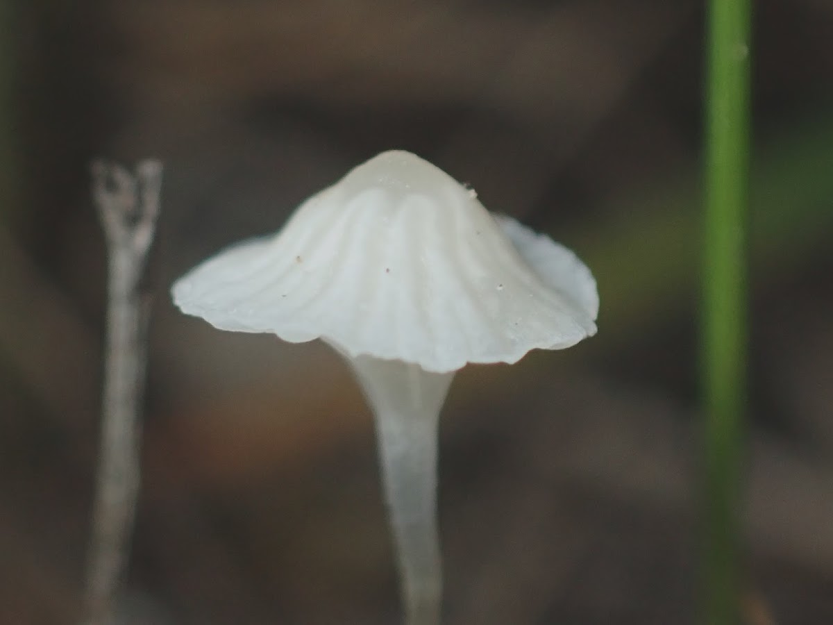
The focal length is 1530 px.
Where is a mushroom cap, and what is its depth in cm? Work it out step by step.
Location: (399, 274)
Opposite edges: (186, 274), (595, 287)
Apparent size = √((595 − 186)² + (287 − 274)²) = 409 px
Real size ≈ 1.2 cm
Distance = focal length × real size ÷ apparent size = 1530 × 1.2 ÷ 409 = 4.5 cm
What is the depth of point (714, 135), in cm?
4.7
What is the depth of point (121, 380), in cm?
5.3
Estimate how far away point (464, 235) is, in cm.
4.5
